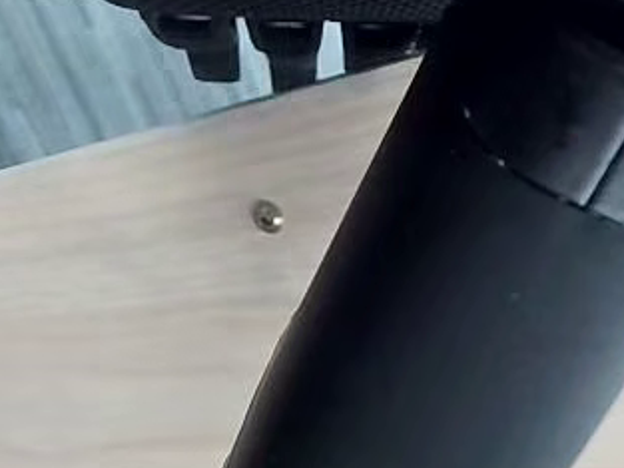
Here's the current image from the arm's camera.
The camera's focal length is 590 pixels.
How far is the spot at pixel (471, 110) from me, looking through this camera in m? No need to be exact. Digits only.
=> 0.05
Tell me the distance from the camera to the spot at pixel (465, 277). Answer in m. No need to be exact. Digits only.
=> 0.06
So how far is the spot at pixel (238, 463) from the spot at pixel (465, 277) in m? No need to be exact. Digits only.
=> 0.04
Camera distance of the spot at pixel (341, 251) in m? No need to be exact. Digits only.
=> 0.07
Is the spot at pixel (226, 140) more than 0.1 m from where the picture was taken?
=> yes
